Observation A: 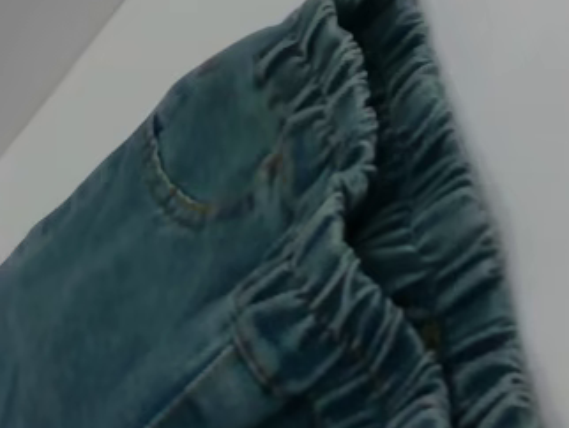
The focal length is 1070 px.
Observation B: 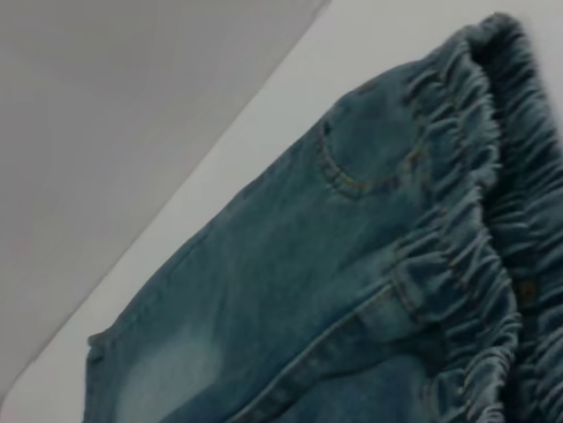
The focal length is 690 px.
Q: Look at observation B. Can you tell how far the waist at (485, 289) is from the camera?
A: 245 mm
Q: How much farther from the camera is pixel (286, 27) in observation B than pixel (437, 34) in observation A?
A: 185 mm
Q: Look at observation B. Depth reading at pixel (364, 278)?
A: 285 mm
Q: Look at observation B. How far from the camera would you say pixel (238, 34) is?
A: 502 mm
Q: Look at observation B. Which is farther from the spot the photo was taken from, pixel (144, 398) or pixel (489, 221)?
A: pixel (144, 398)
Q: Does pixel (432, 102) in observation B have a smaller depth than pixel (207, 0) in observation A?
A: yes
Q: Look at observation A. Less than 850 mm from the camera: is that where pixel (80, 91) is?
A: yes
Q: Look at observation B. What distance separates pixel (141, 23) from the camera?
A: 491 mm
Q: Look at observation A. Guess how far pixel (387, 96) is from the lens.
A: 313 mm
